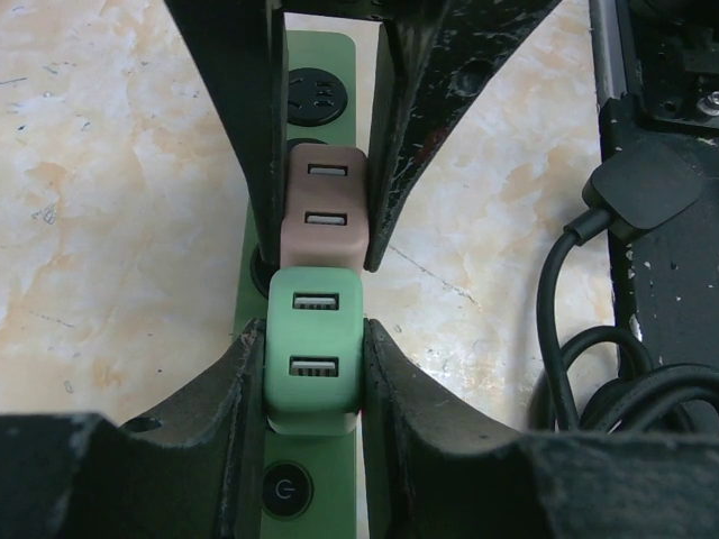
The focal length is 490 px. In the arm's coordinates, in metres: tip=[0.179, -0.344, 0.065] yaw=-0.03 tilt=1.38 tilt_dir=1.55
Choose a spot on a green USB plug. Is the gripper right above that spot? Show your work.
Green USB plug: at (316, 297)
Going straight down, the gripper lands at: (315, 332)
Error right in the picture ≈ 0.001 m
Error up in the picture ≈ 0.002 m
Picture right, in the arm's axes = (cos(yaw), sin(yaw)) = (cos(-0.03), sin(-0.03)) = (1.000, -0.030)
Picture up, in the arm's axes = (-sin(yaw), cos(yaw)) = (0.030, 1.000)
Move = error right × picture right + error up × picture up = 0.001 × (1.000, -0.030) + 0.002 × (0.030, 1.000) = (0.001, 0.002) m
Goal = tip + move = (0.179, -0.344) + (0.001, 0.002) = (0.180, -0.342) m
Length of the move = √(0.001² + 0.002²) = 0.002 m
Lined up (within 0.02 m)? 0.002 < 0.02, so yes
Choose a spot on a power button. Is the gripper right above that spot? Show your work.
Power button: at (285, 487)
Going straight down, the gripper lands at: (315, 332)
Error right in the picture ≈ -0.010 m
Error up in the picture ≈ -0.041 m
Picture right, in the arm's axes = (cos(yaw), sin(yaw)) = (cos(-0.03), sin(-0.03)) = (1.000, -0.030)
Picture up, in the arm's axes = (-sin(yaw), cos(yaw)) = (0.030, 1.000)
Move = error right × picture right + error up × picture up = -0.010 × (1.000, -0.030) + (-0.041) × (0.030, 1.000) = (-0.011, -0.041) m
Goal = tip + move = (0.179, -0.344) + (-0.011, -0.041) = (0.168, -0.385) m
Length of the move = √((-0.011)² + (-0.041)²) = 0.042 m
Lined up (within 0.02 m)? 0.042 ≥ 0.02, so no
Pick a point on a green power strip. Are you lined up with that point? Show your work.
Green power strip: at (309, 460)
Going straight down, the gripper lands at: (315, 332)
Error right in the picture ≈ -0.003 m
Error up in the picture ≈ -0.033 m
Picture right, in the arm's axes = (cos(yaw), sin(yaw)) = (cos(-0.03), sin(-0.03)) = (1.000, -0.030)
Picture up, in the arm's axes = (-sin(yaw), cos(yaw)) = (0.030, 1.000)
Move = error right × picture right + error up × picture up = -0.003 × (1.000, -0.030) + (-0.033) × (0.030, 1.000) = (-0.004, -0.033) m
Goal = tip + move = (0.179, -0.344) + (-0.004, -0.033) = (0.175, -0.377) m
Length of the move = √((-0.004)² + (-0.033)²) = 0.033 m
Lined up (within 0.02 m)? 0.033 ≥ 0.02, so no
